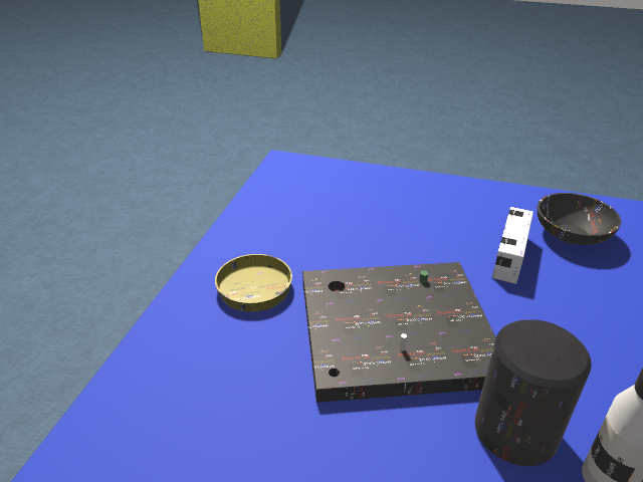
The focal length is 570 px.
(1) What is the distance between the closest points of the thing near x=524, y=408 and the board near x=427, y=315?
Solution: 1.3 centimetres
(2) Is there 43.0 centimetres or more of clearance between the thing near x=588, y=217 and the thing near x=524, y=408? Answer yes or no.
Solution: no
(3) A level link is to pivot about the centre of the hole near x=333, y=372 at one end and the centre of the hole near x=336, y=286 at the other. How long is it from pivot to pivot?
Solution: 12.8 centimetres
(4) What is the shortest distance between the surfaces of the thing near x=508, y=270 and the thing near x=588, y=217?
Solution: 1.1 centimetres
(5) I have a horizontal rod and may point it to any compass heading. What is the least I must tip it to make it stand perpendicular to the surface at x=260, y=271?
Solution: 90 deg
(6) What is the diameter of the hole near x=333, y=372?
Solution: 1.1 centimetres
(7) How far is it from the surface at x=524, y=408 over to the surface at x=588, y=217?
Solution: 43.1 centimetres
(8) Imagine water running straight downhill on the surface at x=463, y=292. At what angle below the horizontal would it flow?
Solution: 0 deg
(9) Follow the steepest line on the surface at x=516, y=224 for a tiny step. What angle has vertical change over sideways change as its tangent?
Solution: 0 deg
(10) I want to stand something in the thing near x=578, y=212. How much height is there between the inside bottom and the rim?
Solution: 3.3 centimetres
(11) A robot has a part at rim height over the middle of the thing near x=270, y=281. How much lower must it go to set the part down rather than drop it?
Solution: 1.3 centimetres
